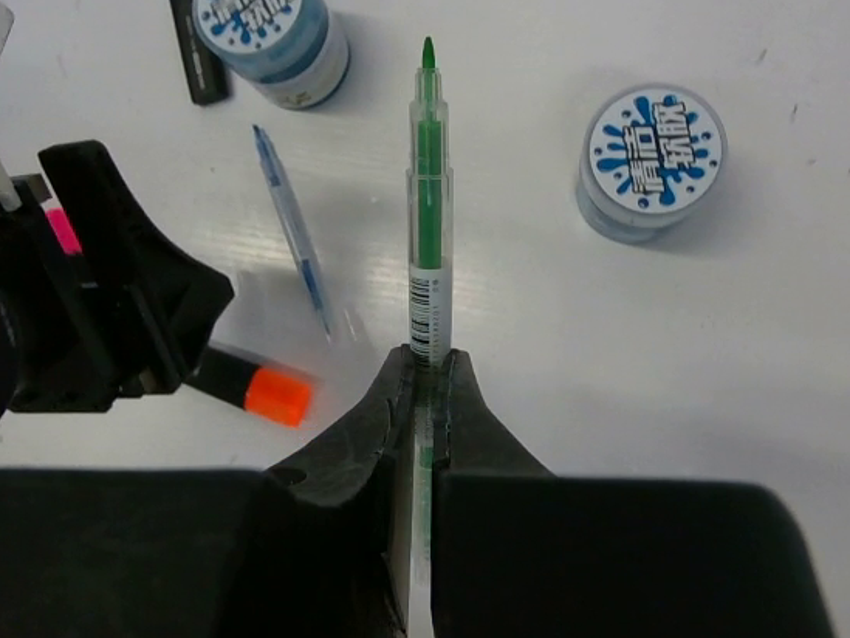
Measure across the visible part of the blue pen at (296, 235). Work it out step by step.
Physical size: about 13.3 cm
Edge pixels: (257, 126), (330, 327)
Apparent size = sqrt((330 - 257)^2 + (327 - 126)^2) = 214 px
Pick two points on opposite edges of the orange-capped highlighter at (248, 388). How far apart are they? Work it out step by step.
Physical size: about 2.5 cm
Edge pixels: (242, 407), (257, 364)
Apparent size = sqrt((257 - 242)^2 + (407 - 364)^2) = 46 px
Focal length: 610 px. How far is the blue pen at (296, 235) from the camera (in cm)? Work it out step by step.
Distance = focal length * physical size / apparent size = 610 * 13.3 / 214 = 37.9 cm
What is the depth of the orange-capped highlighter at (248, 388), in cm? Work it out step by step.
Distance = focal length * physical size / apparent size = 610 * 2.5 / 46 = 33.2 cm
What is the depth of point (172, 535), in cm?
3.1
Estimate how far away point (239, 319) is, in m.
0.37
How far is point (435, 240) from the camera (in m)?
0.13
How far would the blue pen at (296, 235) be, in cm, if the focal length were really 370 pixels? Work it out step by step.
Distance = focal length * physical size / apparent size = 370 * 13.3 / 214 = 23.0 cm
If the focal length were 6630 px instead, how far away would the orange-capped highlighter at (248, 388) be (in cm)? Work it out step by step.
Distance = focal length * physical size / apparent size = 6630 * 2.5 / 46 = 360.3 cm
